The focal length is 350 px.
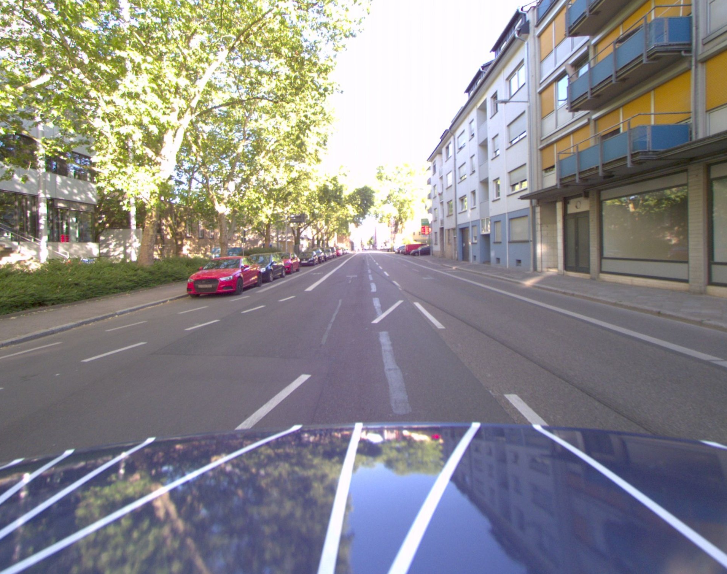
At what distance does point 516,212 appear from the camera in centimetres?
1944

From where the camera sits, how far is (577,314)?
8550 millimetres

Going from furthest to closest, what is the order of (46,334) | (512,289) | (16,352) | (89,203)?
(89,203) → (512,289) → (46,334) → (16,352)

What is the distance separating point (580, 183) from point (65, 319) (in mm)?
15705

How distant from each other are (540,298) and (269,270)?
11912 mm

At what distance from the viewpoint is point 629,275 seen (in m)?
11.5

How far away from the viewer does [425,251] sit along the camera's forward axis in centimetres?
5376

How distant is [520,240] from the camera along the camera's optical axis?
1934 cm

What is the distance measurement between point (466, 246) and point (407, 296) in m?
21.2

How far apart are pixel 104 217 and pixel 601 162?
42.4 m

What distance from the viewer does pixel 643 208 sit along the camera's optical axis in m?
12.6

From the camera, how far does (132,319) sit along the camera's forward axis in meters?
9.43

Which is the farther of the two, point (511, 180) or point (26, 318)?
point (511, 180)

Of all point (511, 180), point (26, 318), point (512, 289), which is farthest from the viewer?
point (511, 180)

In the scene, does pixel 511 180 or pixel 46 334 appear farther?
pixel 511 180

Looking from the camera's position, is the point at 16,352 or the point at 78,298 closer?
the point at 16,352

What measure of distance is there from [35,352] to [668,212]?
61.7 ft

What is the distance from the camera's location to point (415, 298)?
36.6 ft

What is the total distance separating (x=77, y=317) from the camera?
30.6ft

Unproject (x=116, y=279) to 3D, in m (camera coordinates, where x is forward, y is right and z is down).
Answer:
(12.57, -9.00, -0.34)

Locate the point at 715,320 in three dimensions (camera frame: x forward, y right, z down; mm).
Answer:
(7118, 7052, 631)

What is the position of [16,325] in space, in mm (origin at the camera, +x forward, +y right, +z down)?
(8323, -8284, 878)

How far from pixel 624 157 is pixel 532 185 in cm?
766
